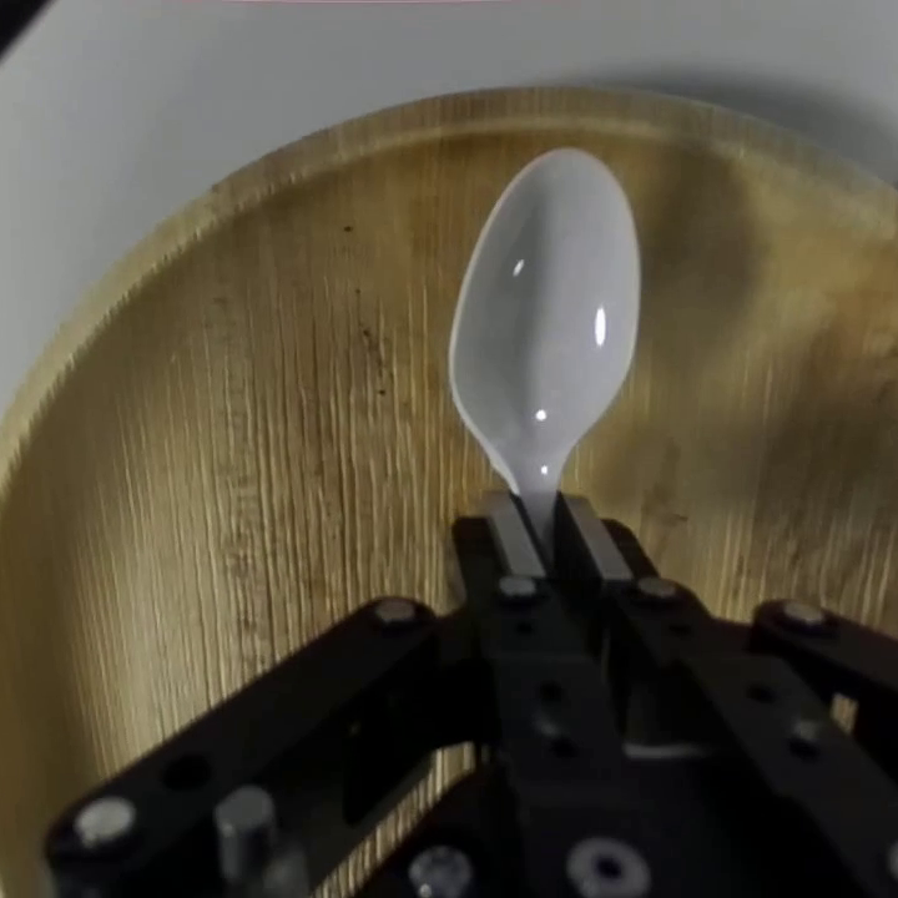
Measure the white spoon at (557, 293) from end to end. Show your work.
Actual size ≈ 6.0 cm
Opposite edges: (489, 460), (608, 170)
Apparent size = √((608 - 489)² + (460 - 170)²) = 313 px
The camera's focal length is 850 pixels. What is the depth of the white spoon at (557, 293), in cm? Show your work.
Distance = focal length · actual size / apparent size = 850 · 6.0 / 313 = 16.3 cm
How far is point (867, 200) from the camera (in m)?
0.17
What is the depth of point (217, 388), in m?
0.20
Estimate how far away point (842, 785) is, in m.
0.08
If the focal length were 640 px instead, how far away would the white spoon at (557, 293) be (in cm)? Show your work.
Distance = focal length · actual size / apparent size = 640 · 6.0 / 313 = 12.3 cm
